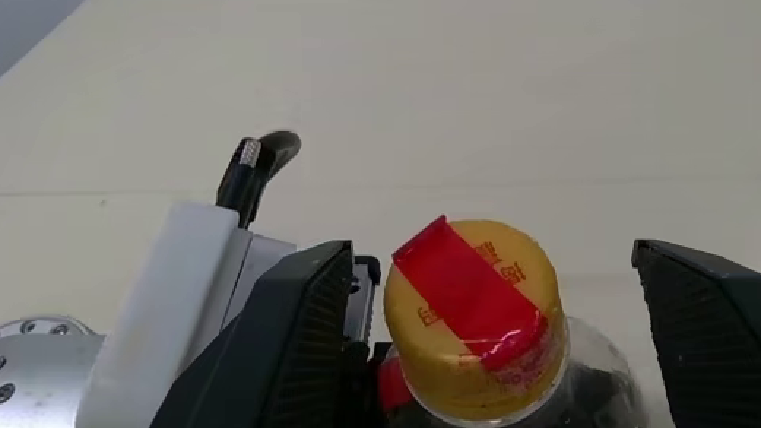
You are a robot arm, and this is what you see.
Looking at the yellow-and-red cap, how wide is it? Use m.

0.029 m

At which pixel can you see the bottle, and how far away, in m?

(507, 414), 0.098 m

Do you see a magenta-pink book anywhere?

no

